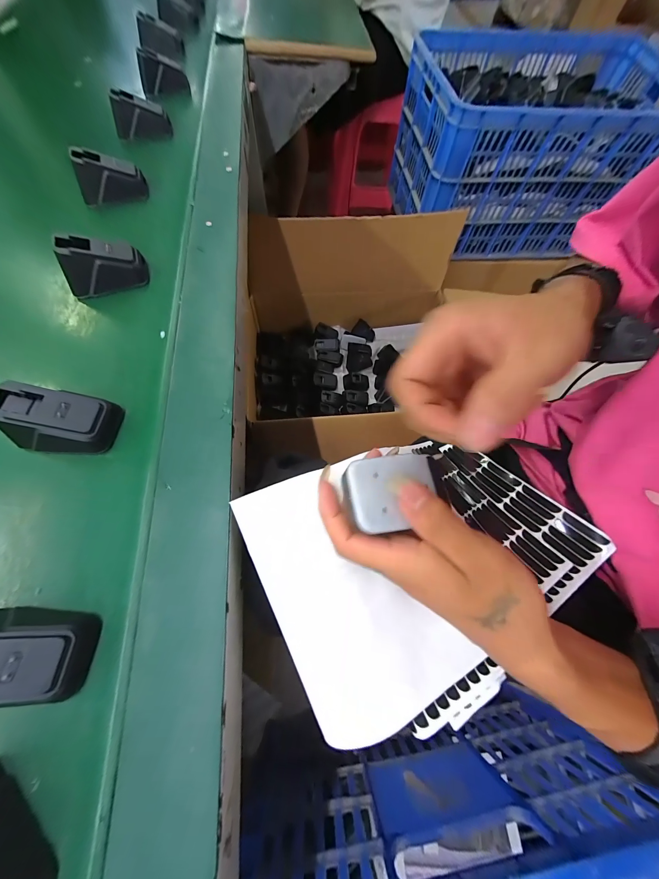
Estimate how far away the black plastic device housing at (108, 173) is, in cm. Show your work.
Endpoints: (75, 177), (145, 178)
Actual size: about 8.0 cm
Size in the image = sqrt((145 - 75)^2 + (178 - 177)^2) = 70 px
Focal length: about 300 px
Depth = focal length * actual size / size in the image = 300 * 8.0 / 70 = 34.3 cm
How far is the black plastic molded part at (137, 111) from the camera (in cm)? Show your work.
Endpoints: (113, 117), (169, 117)
Actual size: about 7.5 cm
Size in the image = 169 - 113 = 56 px
Depth = focal length * actual size / size in the image = 300 * 7.5 / 56 = 40.2 cm
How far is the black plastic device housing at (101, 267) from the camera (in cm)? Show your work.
Endpoints: (60, 267), (148, 267)
Actual size: about 8.3 cm
Size in the image = 148 - 60 = 88 px
Depth = focal length * actual size / size in the image = 300 * 8.3 / 88 = 28.3 cm
